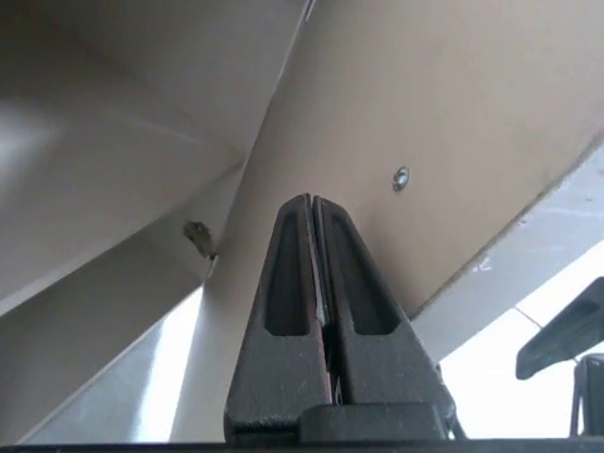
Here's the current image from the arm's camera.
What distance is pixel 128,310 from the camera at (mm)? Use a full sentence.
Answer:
From where the picture was taken, pixel 128,310 is about 581 mm away.
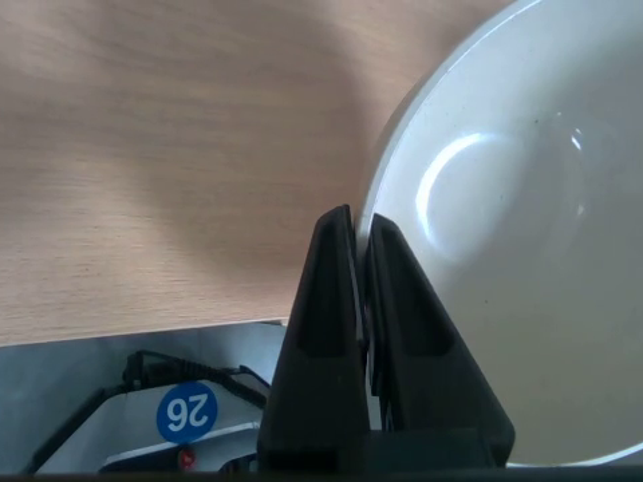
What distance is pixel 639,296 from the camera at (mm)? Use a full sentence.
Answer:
From where the picture was taken, pixel 639,296 is about 163 mm away.
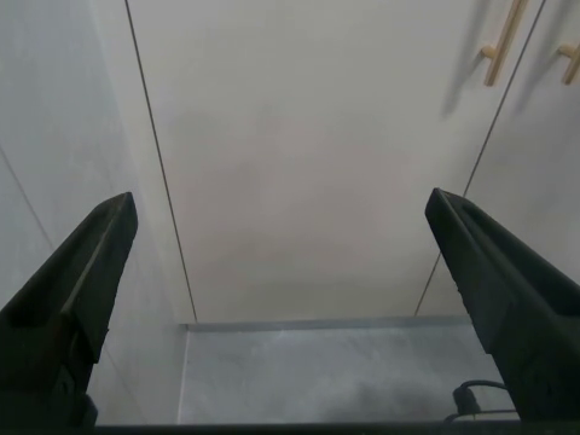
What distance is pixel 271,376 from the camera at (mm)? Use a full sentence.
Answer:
From where the picture was taken, pixel 271,376 is about 719 mm away.
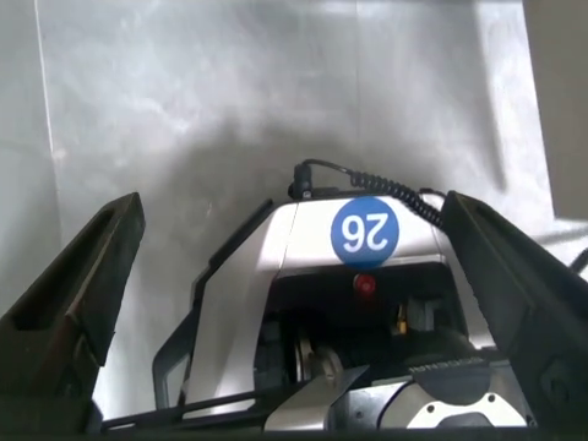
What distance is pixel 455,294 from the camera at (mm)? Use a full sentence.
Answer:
From where the picture was taken, pixel 455,294 is about 565 mm away.
